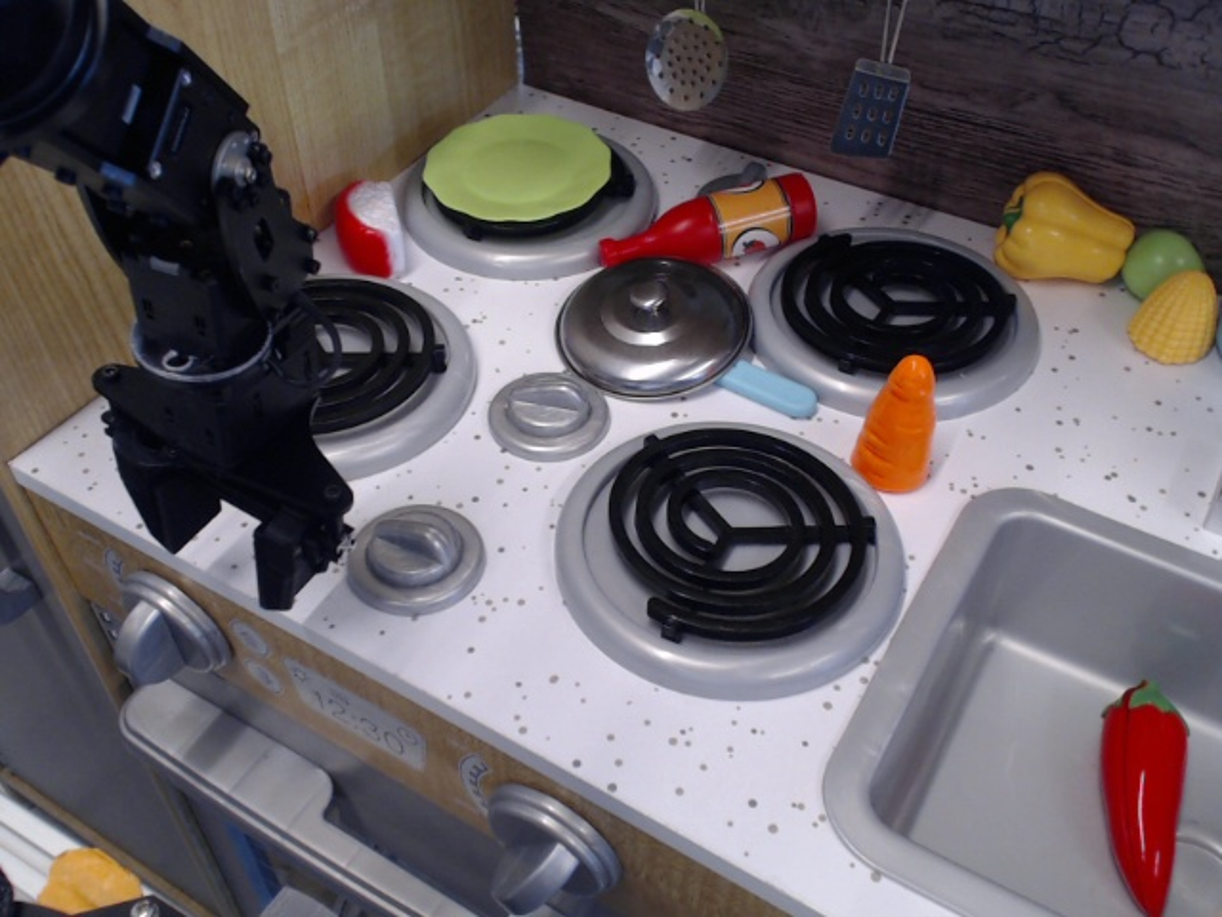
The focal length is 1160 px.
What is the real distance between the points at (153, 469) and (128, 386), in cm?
2.9
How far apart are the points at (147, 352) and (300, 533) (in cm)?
7.6
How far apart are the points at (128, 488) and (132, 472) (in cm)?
1.2
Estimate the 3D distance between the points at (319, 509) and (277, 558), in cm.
2.9
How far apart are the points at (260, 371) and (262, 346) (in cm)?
1.5
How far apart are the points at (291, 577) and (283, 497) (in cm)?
3.5
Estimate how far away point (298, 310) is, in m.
0.36
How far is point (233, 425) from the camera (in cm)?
35.6
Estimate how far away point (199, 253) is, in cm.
31.5
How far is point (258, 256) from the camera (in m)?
0.32
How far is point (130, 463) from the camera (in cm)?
38.9
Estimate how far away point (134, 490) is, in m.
0.40
